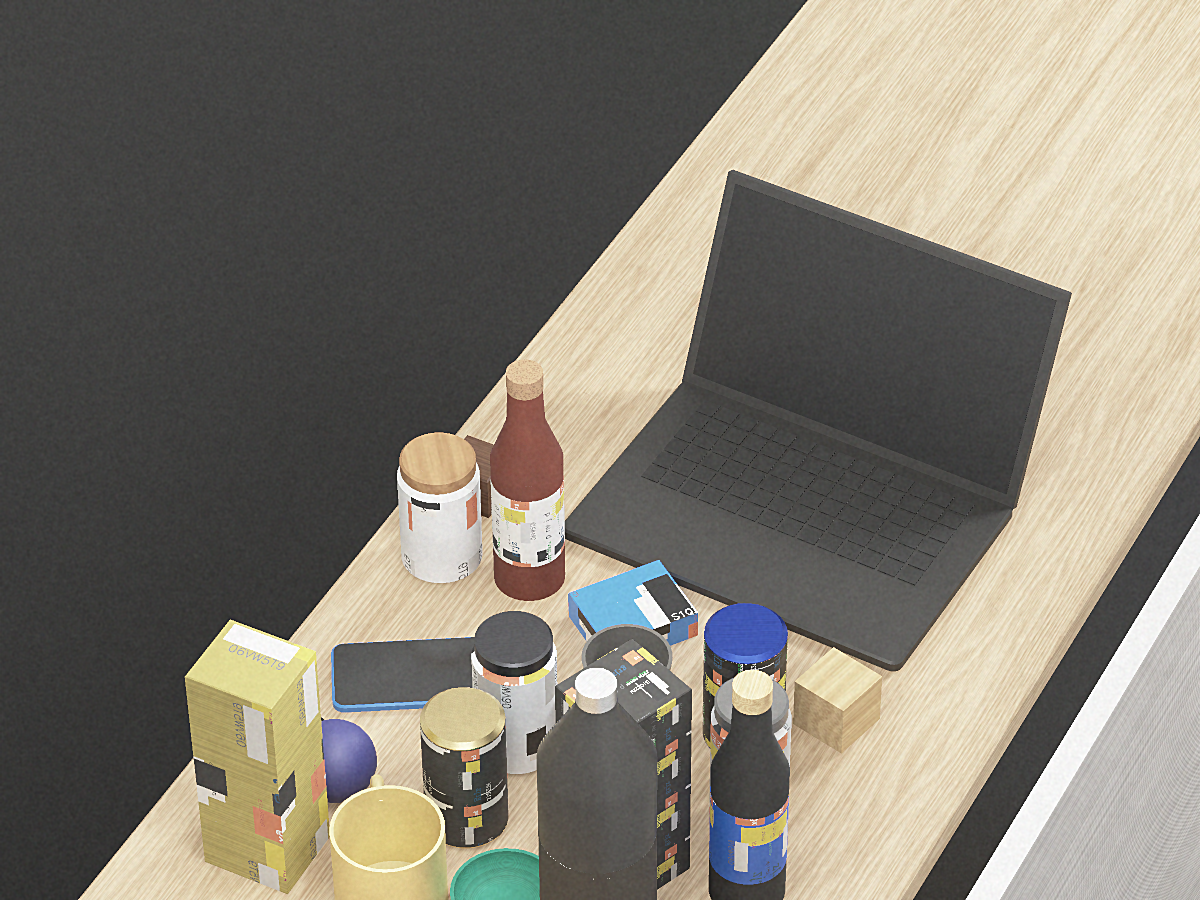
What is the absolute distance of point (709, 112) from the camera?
5100mm

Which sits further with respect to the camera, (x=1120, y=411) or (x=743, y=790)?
(x=1120, y=411)

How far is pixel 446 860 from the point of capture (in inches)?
124.30

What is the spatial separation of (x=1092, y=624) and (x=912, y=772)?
1.198m

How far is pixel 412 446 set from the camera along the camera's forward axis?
3.397 metres

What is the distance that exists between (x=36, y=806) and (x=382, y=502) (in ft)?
1.859

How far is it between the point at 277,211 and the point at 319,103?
0.212m

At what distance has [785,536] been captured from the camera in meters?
3.470

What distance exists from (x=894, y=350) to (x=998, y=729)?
1.206ft

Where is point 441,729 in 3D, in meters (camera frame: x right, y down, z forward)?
(-0.122, 0.215, 3.161)

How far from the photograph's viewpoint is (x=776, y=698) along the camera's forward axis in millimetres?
3164

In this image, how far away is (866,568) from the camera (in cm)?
344.1

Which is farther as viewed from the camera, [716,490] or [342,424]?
[342,424]

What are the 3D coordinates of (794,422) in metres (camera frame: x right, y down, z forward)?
(0.169, -0.024, 3.571)

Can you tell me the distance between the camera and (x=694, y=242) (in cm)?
376.7

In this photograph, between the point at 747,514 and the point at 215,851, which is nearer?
the point at 215,851

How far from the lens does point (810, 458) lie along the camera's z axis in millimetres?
3538
